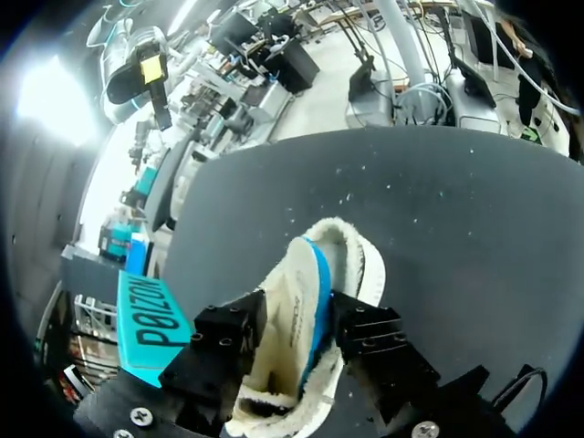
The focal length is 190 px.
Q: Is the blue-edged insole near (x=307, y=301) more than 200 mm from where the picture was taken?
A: No
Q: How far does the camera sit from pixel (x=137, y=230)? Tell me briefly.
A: About 1349 mm from the camera.
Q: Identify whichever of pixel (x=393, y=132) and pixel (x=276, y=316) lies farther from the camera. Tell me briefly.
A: Pixel (x=393, y=132), I'd say.
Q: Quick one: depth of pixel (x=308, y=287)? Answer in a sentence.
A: Its depth is about 110 mm.
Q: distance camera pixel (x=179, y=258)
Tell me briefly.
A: Estimated at 434 mm.
